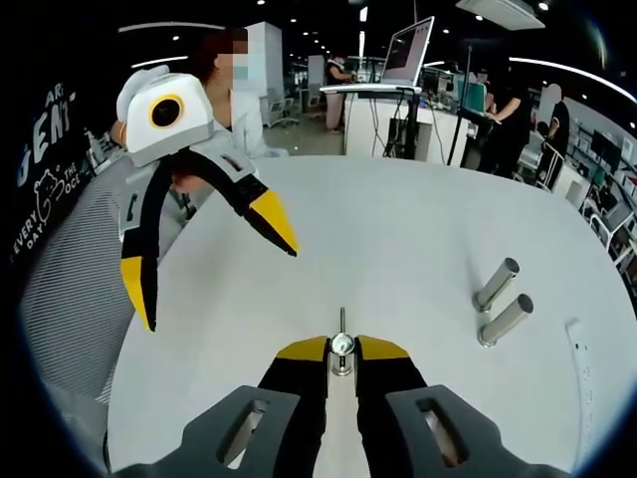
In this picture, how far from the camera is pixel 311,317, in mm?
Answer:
About 183 mm
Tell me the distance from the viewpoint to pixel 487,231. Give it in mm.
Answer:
About 268 mm
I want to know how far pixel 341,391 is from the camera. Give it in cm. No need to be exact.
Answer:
About 13 cm
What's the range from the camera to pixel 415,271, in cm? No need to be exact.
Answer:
About 22 cm
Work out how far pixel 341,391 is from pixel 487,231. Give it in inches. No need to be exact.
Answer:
About 12 in
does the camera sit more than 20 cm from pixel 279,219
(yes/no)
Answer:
No
